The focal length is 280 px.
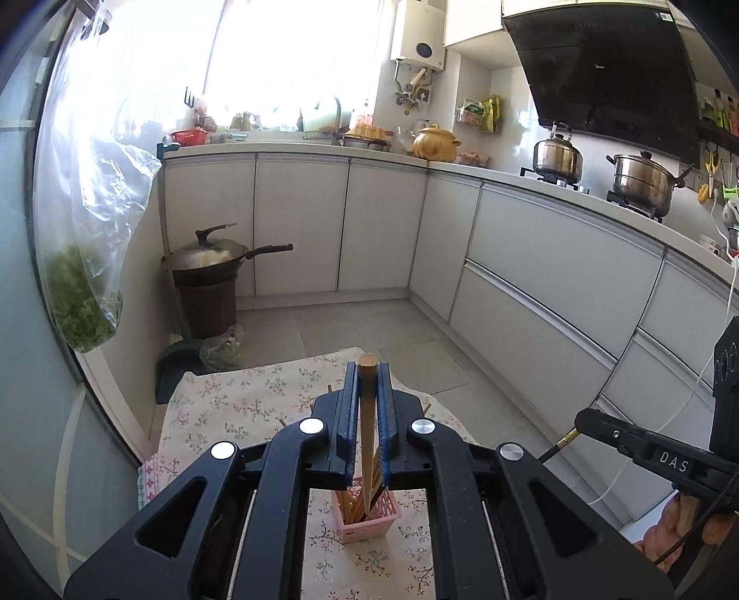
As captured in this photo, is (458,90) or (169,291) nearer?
(169,291)

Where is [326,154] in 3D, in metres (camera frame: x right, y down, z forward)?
(-0.185, -0.624, 1.085)

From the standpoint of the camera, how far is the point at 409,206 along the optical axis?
1.347 metres

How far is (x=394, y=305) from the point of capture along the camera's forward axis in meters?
1.559

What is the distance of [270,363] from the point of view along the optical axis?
3.371 feet

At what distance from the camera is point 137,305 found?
2.231 feet

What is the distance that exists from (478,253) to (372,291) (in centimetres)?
64.2

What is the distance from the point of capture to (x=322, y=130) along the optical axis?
4.457 feet

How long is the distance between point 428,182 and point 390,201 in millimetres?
225

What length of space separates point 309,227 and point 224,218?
0.382 m

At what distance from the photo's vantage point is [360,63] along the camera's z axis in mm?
1386

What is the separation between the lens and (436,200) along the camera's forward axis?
49.71 inches

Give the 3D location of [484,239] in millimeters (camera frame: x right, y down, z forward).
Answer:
(439, -240, 1013)

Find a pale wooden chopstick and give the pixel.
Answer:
(367, 416)

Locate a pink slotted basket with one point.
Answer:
(370,519)

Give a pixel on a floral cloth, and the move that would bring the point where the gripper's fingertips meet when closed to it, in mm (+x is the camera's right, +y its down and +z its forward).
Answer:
[221,406], offset (-298, 175, 358)

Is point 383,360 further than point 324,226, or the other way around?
point 324,226

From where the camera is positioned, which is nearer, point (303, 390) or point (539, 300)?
point (303, 390)

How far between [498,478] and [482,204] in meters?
1.100

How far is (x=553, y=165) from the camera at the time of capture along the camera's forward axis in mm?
857

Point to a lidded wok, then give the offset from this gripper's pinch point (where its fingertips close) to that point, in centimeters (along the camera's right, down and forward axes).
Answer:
[213, 258], offset (-52.6, -18.1, 71.5)
